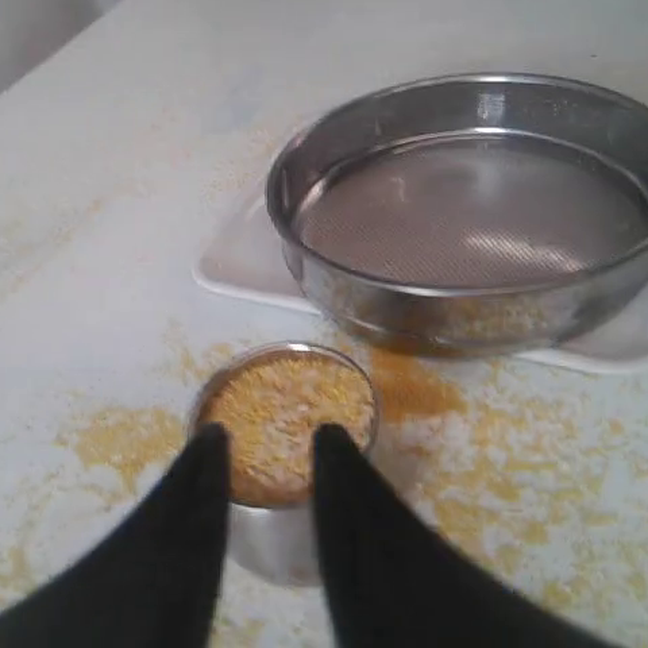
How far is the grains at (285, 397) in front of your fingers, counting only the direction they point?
4 inches
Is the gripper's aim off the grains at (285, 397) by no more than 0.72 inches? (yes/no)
no
